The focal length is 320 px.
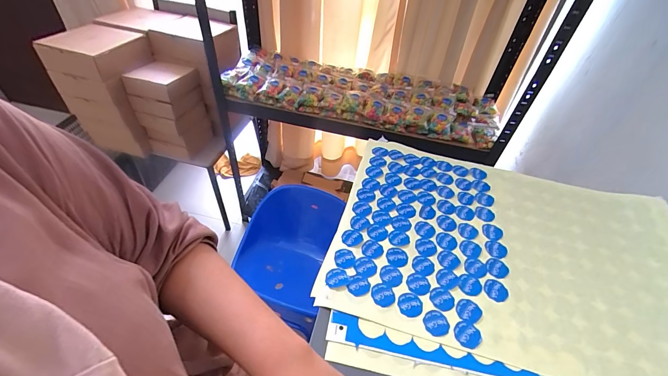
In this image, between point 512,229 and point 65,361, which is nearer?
point 65,361

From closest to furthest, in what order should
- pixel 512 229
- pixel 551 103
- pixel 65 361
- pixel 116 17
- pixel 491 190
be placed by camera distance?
pixel 65 361, pixel 512 229, pixel 491 190, pixel 551 103, pixel 116 17

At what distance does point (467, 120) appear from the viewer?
1006mm

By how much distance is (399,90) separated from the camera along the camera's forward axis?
42.06 inches

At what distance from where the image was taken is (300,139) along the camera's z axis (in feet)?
5.07

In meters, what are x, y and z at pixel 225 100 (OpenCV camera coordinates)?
(-0.373, -0.301, 1.089)

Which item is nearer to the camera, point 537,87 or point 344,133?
point 537,87

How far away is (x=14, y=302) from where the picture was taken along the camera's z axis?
0.13m

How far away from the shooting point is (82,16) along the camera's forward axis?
142.9 cm

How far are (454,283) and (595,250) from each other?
227mm

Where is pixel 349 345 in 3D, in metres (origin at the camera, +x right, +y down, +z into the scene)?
(0.016, 0.166, 0.332)

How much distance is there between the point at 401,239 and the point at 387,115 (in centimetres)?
60.1

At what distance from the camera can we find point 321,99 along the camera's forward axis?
39.12 inches

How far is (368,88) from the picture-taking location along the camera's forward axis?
1.07m

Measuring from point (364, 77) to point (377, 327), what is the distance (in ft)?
3.06

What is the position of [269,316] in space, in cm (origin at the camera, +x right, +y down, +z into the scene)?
(-5.6, 11.2, 27.5)

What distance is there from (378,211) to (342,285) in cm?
13.1

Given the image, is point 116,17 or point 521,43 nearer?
point 521,43

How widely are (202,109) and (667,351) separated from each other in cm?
134.2

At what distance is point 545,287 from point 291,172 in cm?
135.6

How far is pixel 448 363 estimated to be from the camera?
32.7cm

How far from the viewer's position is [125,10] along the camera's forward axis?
1318 millimetres

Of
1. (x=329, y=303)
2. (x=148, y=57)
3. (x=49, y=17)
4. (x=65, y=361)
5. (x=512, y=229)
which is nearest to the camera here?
(x=65, y=361)
